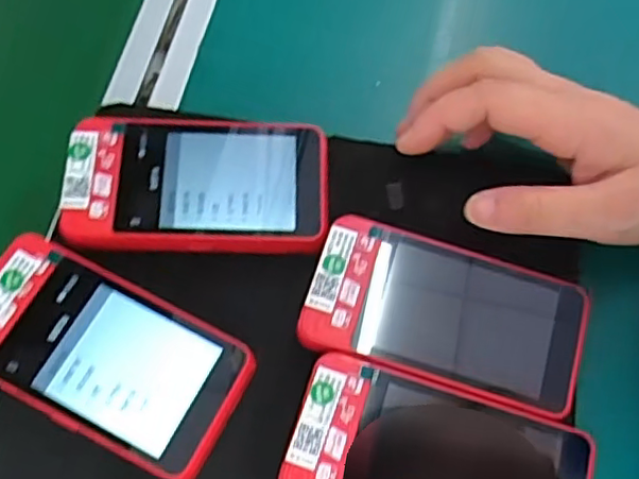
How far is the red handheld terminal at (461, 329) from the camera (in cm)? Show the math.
Opposite edges: (311, 278), (581, 355)
Real size ≈ 12.5 cm
Size in the image = √((581 − 311)² + (355 − 278)²) = 281 px
Focal length ≈ 660 px
Distance = focal length × real size / size in the image = 660 × 12.5 / 281 = 29.4 cm
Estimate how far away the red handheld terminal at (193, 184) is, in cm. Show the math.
Opposite edges: (62, 182), (328, 187)
Real size ≈ 12.5 cm
Size in the image = √((328 − 62)² + (187 − 182)²) = 266 px
Distance = focal length × real size / size in the image = 660 × 12.5 / 266 = 31.0 cm
